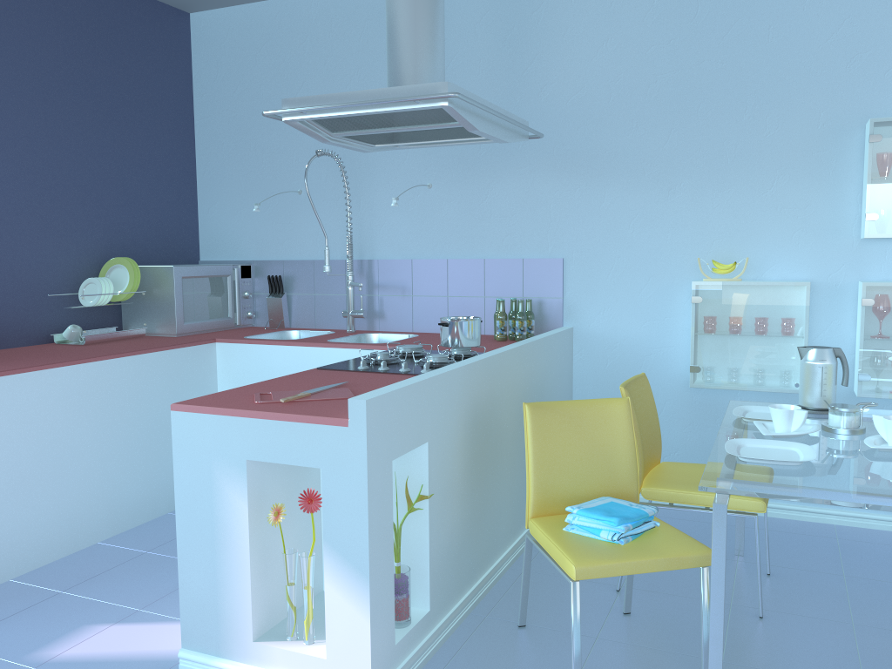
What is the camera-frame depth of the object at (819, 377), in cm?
267.8
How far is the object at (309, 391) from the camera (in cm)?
221.1
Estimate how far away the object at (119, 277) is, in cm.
374.0
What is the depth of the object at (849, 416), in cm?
237.5
